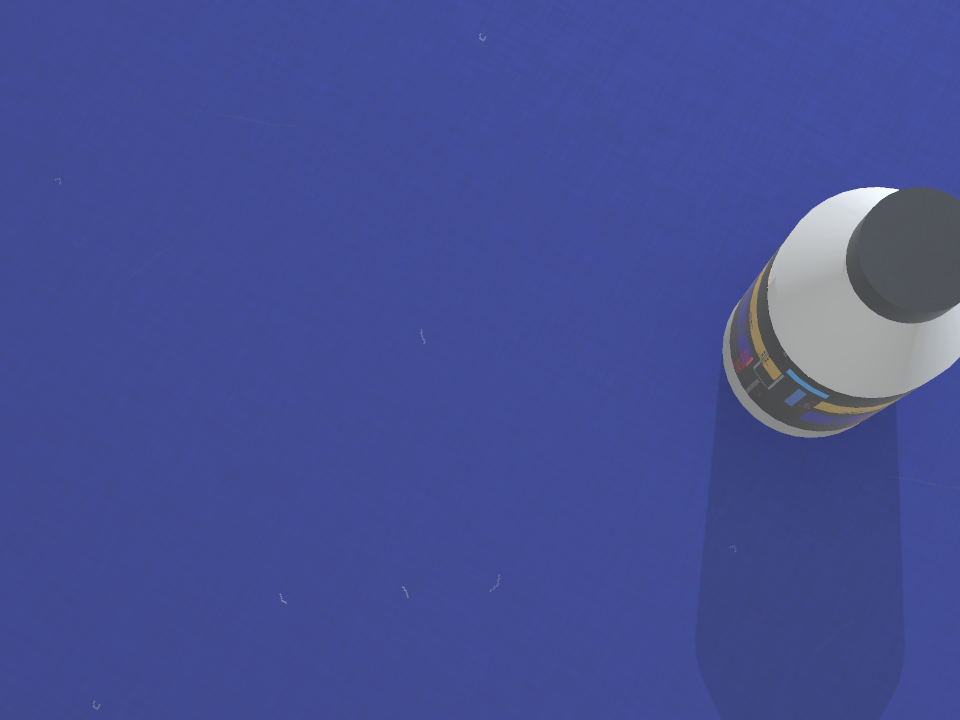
Q: Would you say the bottle located at x=849, y=311 or the spot at x=846, y=35 is farther from the camera?
A: My answer is the spot at x=846, y=35.
Q: What distance is the spot at x=707, y=393 from the camera at?
A: It's roughly 52.1 centimeters from the lens.
Q: Checking: how far is the spot at x=770, y=389 from my camera right now?
A: That's 48.0 centimeters.
